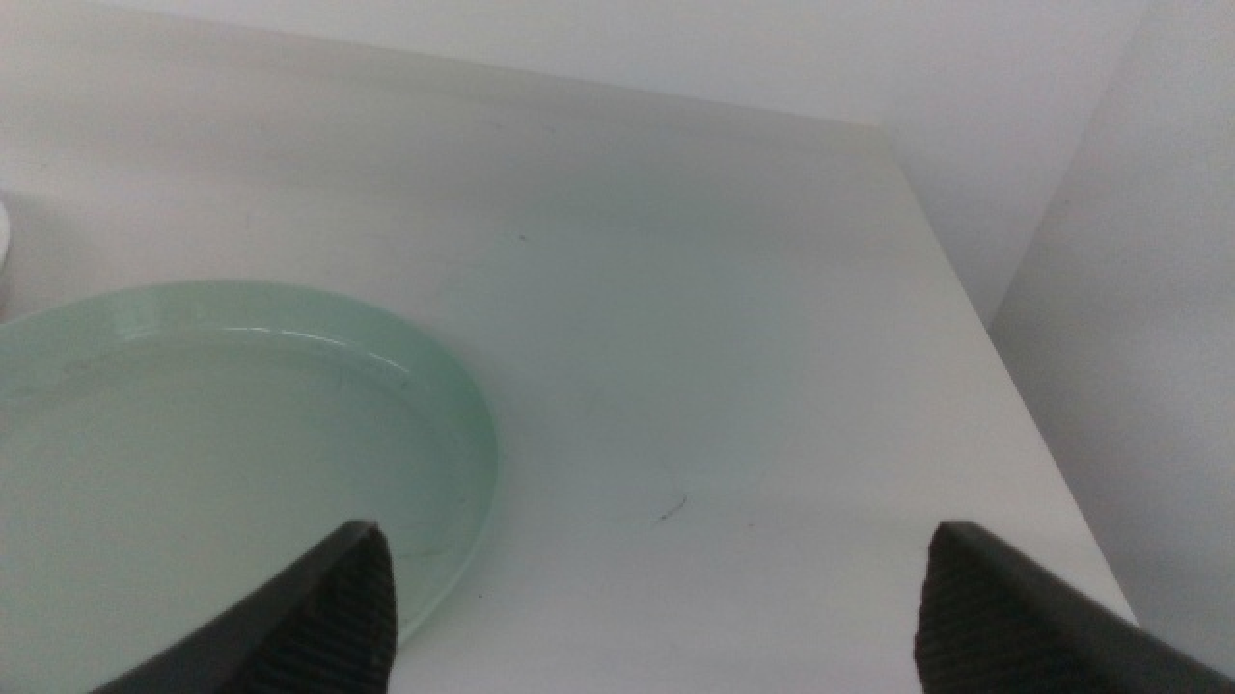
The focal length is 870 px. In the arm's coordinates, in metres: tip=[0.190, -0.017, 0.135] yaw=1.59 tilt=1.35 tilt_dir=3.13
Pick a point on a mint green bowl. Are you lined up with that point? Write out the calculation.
Mint green bowl: at (238, 413)
Spot straight below the gripper: below the image
Error right in the image ≈ -0.126 m
Error up in the image ≈ 0.162 m
Image right, in the arm's axes = (cos(yaw), sin(yaw)) = (cos(1.59), sin(1.59)) = (-0.019, 1.000)
Image up, in the arm's axes = (-sin(yaw), cos(yaw)) = (-1.000, -0.019)
Move = error right × image right + error up × image up = -0.126 × (-0.019, 1.000) + 0.162 × (-1.000, -0.019) = (-0.160, -0.129) m
Goal = tip + move = (0.190, -0.017) + (-0.160, -0.129) = (0.030, -0.146) m
Length of the move = √((-0.160)² + (-0.129)²) = 0.206 m
Lined up (within 0.02 m)? 0.206 ≥ 0.02, so no
